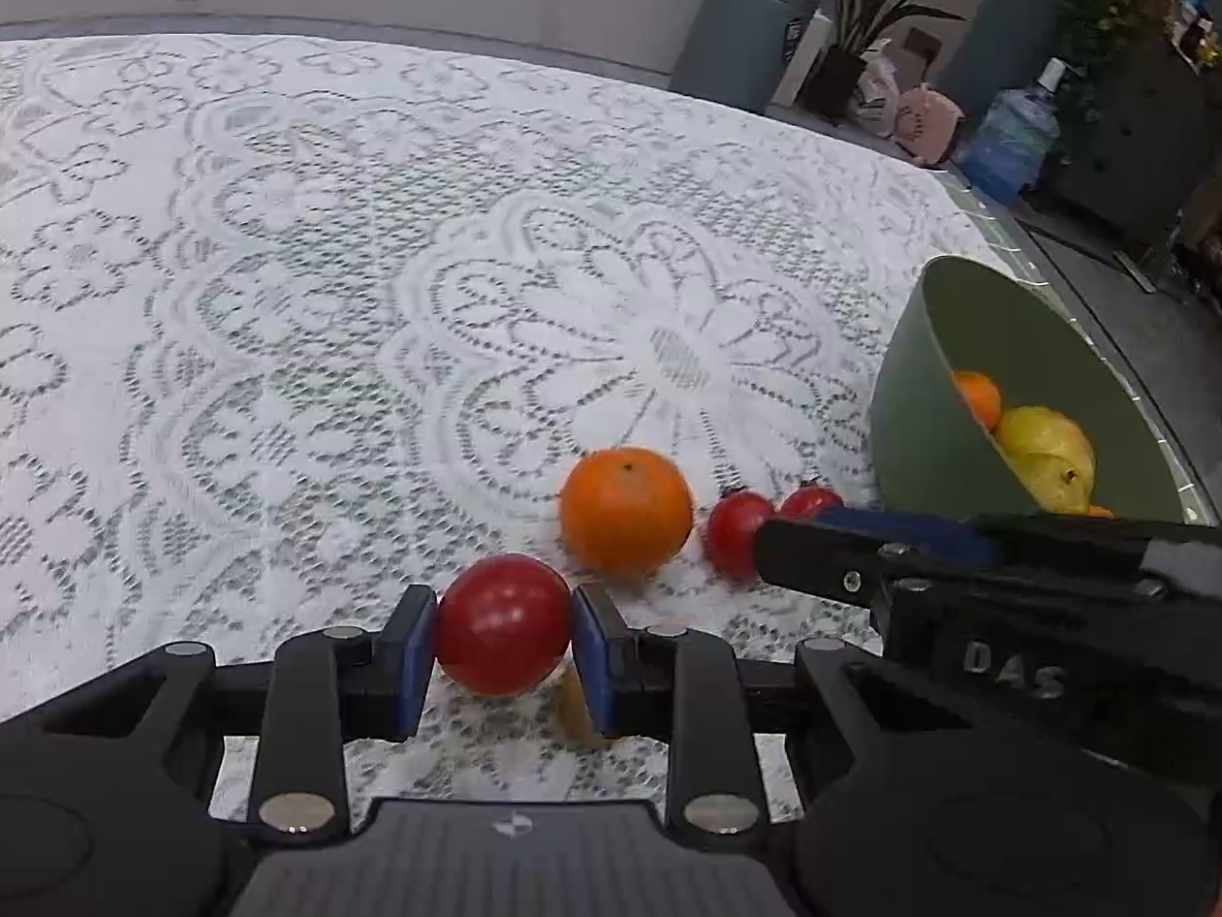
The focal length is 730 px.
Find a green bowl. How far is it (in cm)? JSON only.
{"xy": [968, 314], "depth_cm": 33.6}
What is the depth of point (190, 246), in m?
0.294
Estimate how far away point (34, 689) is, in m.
0.167
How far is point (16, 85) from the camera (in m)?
0.348
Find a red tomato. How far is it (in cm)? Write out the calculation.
Pixel: (505, 620)
Edges: (500, 696), (507, 555)
Apparent size = √((507 − 500)² + (696 − 555)²) = 141 px
Real size ≈ 3.1 cm
Distance = focal length × real size ÷ apparent size = 730 × 3.1 ÷ 141 = 16.0 cm
